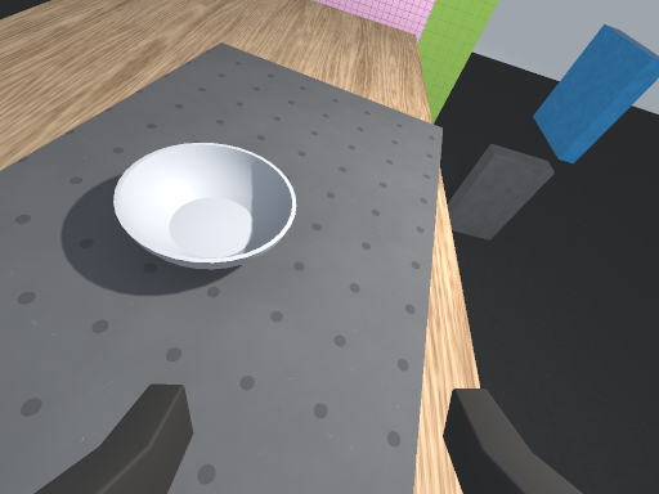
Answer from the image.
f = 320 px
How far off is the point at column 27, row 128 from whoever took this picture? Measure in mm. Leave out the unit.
273

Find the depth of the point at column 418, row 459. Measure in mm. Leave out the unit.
188

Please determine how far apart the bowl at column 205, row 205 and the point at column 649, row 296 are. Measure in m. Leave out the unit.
2.486

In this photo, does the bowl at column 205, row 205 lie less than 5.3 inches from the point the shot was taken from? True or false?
False.

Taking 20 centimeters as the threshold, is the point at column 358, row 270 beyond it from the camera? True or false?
True.

